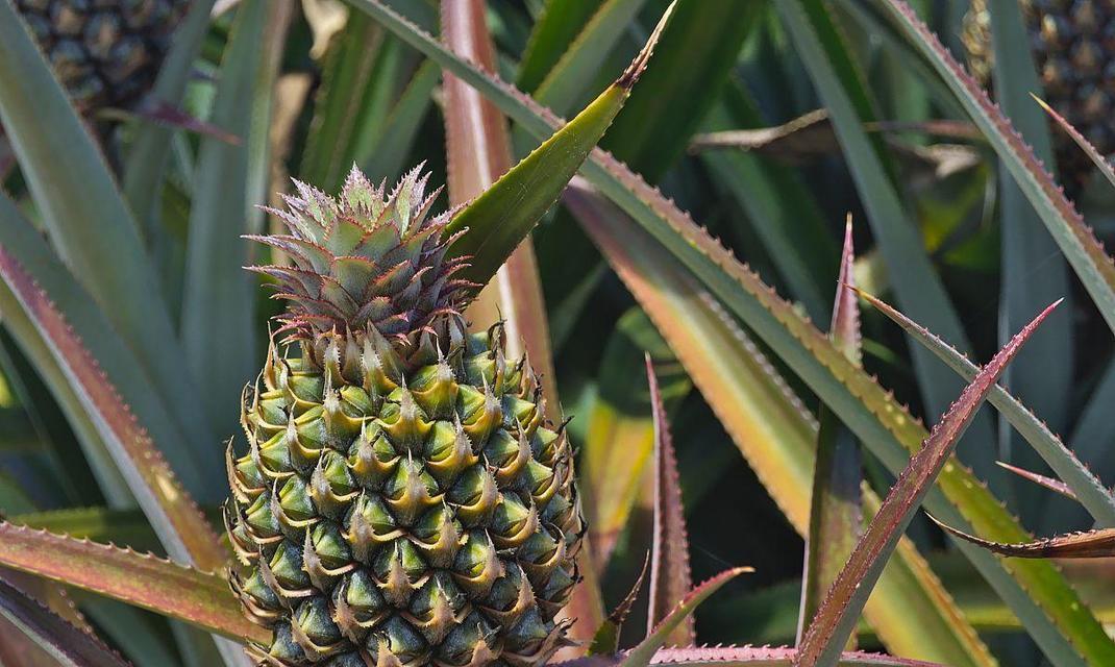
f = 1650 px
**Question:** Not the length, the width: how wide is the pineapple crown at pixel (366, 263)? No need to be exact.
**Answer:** 7 cm.

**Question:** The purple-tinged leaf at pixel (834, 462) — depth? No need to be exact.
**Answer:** 66 cm.

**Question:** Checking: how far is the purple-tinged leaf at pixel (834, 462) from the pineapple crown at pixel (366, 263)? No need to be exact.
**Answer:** 22 cm.

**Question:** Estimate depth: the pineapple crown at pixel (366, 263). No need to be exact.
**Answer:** 54 cm.

